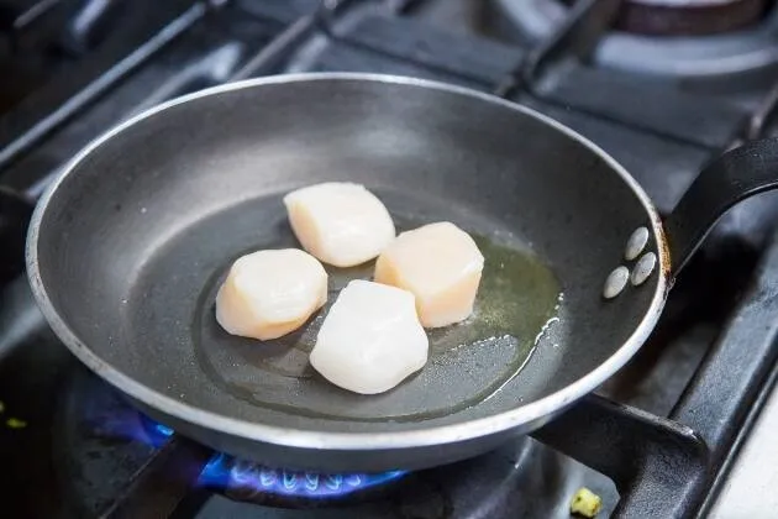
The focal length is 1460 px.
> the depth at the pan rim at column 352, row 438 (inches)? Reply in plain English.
From the viewpoint of this photo, the pan rim at column 352, row 438 is 18.9 in away.
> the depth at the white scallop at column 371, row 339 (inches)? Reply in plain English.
From the viewpoint of this photo, the white scallop at column 371, row 339 is 22.3 in away.
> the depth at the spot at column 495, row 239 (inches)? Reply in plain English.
From the viewpoint of this photo, the spot at column 495, row 239 is 26.0 in away.
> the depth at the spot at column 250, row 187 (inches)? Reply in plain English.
From the viewpoint of this photo, the spot at column 250, row 187 is 26.9 in away.
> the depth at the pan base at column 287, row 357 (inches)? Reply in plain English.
From the viewpoint of this photo, the pan base at column 287, row 357 is 23.2 in away.
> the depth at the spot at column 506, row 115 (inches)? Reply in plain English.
From the viewpoint of this photo, the spot at column 506, row 115 is 26.1 in away.
